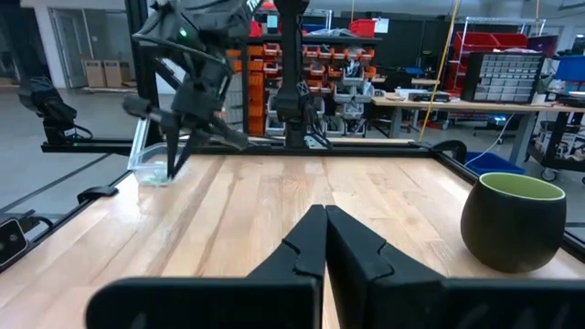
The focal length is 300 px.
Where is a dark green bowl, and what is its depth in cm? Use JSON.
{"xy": [515, 210], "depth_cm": 32.9}
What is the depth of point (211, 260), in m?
0.371
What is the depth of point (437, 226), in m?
0.466
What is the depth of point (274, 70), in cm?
239.6
